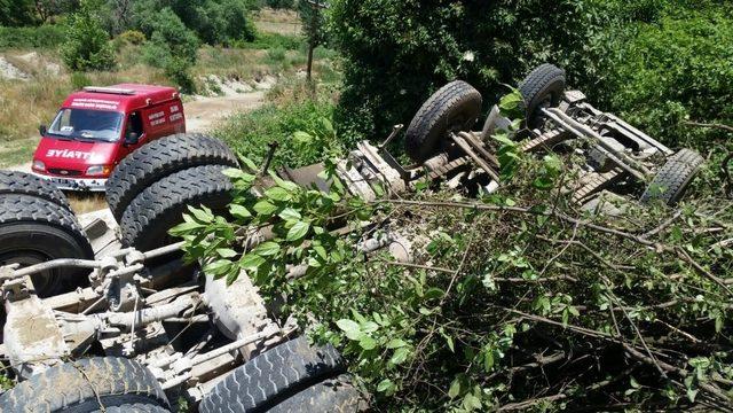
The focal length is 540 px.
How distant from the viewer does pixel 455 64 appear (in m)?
10.3

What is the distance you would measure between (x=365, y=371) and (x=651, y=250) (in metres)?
1.49

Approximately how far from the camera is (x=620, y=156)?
5.59 meters

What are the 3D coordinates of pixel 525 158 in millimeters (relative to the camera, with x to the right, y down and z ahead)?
(748, -224, 2555)

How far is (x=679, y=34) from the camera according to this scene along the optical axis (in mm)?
10125

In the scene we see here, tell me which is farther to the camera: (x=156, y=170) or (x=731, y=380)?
(x=156, y=170)

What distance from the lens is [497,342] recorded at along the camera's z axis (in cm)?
238

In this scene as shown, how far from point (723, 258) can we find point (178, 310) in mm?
3375

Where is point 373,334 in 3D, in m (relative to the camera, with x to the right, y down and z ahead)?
(0.03, 0.52, 2.22)

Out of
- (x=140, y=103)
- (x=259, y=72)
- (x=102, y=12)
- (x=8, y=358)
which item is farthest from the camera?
(x=102, y=12)

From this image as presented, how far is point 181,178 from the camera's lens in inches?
165

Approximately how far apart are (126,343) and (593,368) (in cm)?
273

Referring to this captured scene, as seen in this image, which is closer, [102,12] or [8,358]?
[8,358]

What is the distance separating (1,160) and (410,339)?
14.6m

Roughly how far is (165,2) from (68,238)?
179 feet

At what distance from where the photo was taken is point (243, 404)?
289cm

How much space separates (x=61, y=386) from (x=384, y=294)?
1613mm

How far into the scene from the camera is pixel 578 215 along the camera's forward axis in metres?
2.87

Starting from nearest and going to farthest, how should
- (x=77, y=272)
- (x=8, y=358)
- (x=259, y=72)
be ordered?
1. (x=8, y=358)
2. (x=77, y=272)
3. (x=259, y=72)

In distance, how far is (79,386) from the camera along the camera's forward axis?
251 centimetres

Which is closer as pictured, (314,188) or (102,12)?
(314,188)

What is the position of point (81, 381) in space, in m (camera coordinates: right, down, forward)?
(-1.33, 0.82, 2.53)

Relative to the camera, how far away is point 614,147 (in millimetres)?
5734
